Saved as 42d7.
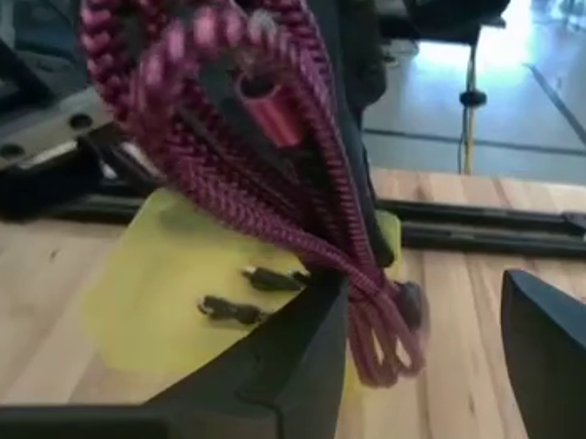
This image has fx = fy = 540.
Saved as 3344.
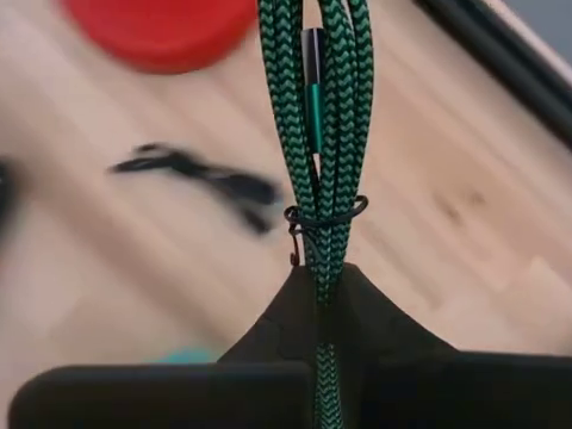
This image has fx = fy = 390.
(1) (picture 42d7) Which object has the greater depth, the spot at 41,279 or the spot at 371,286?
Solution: spot at 41,279
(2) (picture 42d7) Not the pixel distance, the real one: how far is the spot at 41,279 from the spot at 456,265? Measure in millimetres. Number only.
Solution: 421
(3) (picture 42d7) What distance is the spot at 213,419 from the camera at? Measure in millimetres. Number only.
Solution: 41
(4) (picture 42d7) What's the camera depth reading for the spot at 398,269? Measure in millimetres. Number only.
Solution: 561
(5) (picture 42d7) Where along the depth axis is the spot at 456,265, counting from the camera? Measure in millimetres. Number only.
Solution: 587
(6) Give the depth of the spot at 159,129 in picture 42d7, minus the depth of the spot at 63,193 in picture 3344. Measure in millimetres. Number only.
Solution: -189
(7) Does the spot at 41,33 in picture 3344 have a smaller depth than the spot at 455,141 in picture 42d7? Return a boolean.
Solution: true
